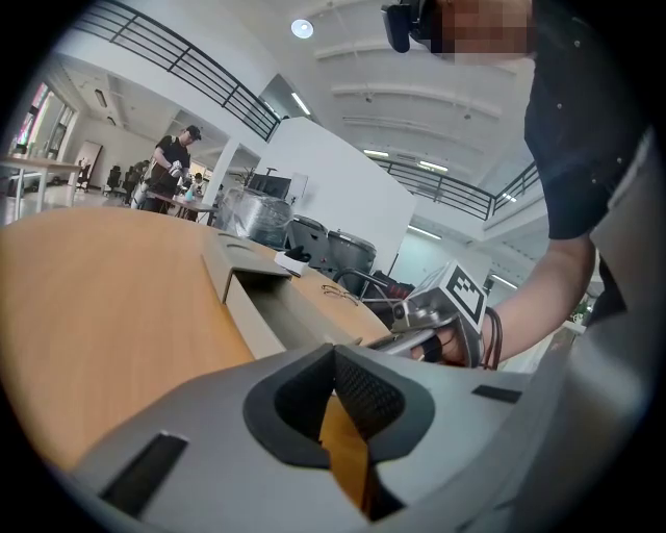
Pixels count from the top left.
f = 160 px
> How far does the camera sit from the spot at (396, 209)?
Depth: 267.7 centimetres.
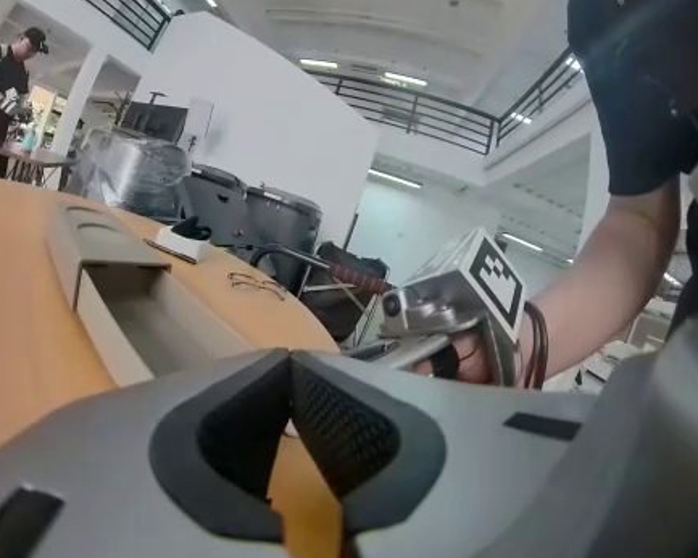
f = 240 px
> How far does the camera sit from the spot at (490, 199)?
Depth: 538.1 centimetres.
